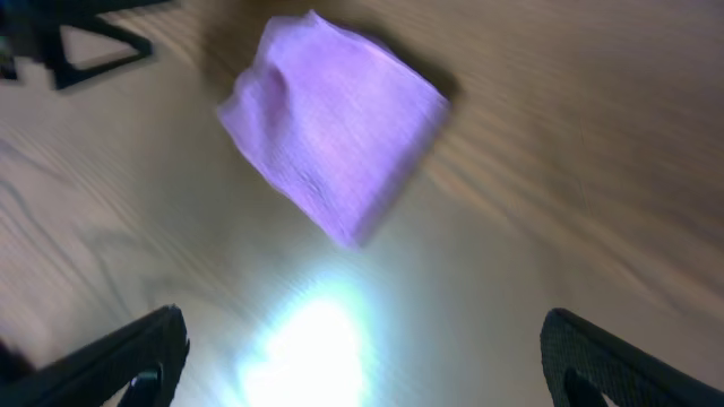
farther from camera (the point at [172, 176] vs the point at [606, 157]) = the point at [172, 176]
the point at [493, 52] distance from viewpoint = 29 centimetres
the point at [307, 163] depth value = 30 centimetres
